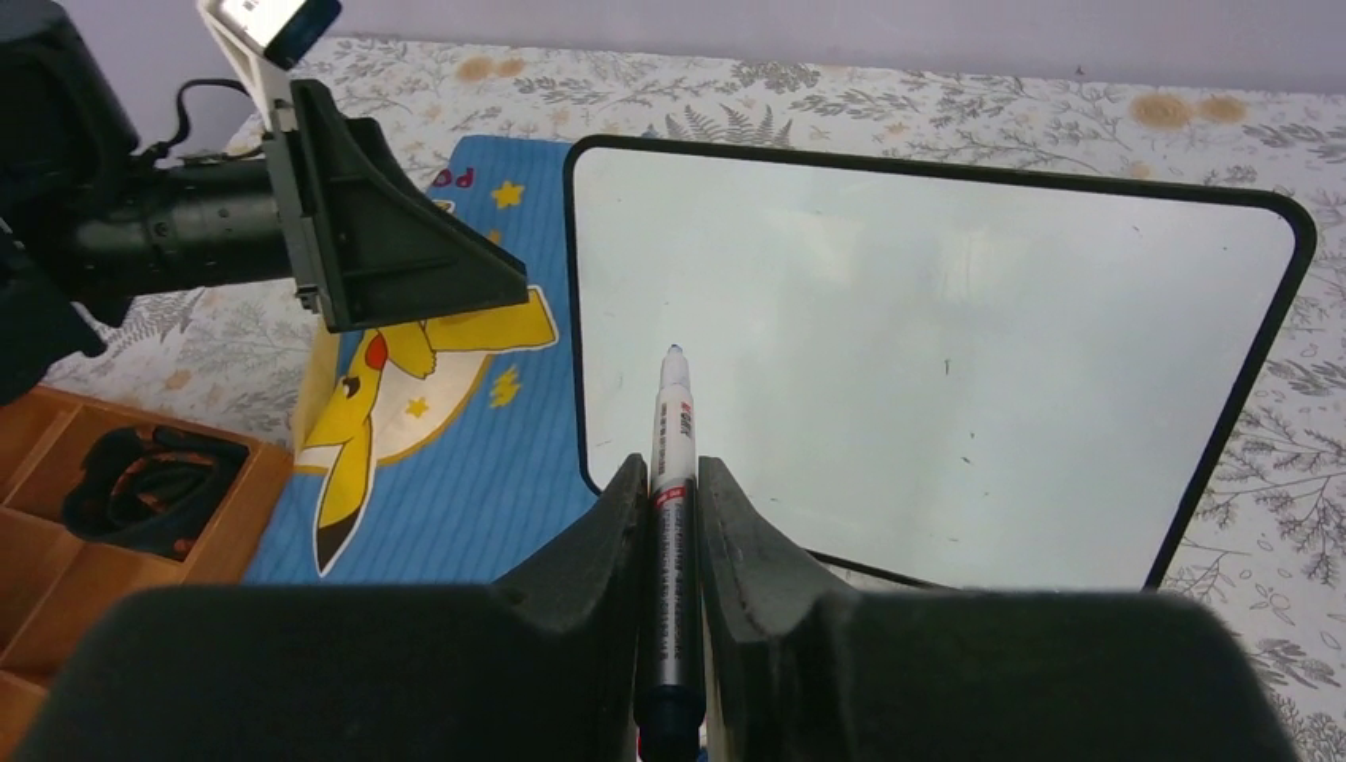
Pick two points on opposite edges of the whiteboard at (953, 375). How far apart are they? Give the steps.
Real span ≈ 29.8 cm
Opposite edges: (576, 343), (1241, 401)
Span in the image = sqrt((1241 - 576)^2 + (401 - 343)^2) = 668 px
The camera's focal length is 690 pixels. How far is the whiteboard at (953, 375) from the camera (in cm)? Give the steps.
Depth = focal length * real span / span in the image = 690 * 29.8 / 668 = 30.8 cm
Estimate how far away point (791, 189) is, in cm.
29.5
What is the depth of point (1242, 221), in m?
0.24
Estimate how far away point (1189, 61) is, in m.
0.52
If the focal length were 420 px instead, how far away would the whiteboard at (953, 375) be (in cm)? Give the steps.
Depth = focal length * real span / span in the image = 420 * 29.8 / 668 = 18.7 cm
